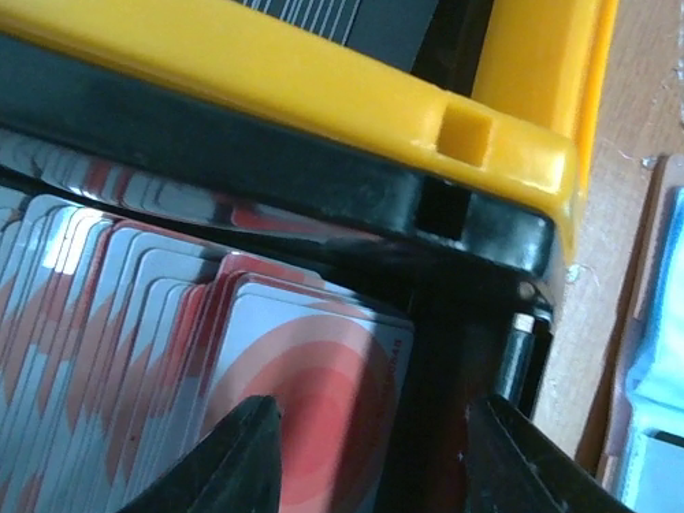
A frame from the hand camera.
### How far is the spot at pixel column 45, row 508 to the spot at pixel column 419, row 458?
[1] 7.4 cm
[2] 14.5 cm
[1]

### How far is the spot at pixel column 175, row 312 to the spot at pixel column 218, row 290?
0.9 cm

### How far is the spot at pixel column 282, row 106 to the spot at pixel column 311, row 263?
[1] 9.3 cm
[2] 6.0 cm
[2]

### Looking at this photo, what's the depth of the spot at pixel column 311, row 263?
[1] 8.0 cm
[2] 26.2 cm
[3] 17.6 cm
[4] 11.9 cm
[4]

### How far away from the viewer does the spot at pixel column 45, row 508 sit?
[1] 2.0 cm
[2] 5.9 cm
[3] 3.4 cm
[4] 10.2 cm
[4]

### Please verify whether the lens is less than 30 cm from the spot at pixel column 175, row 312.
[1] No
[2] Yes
[2]

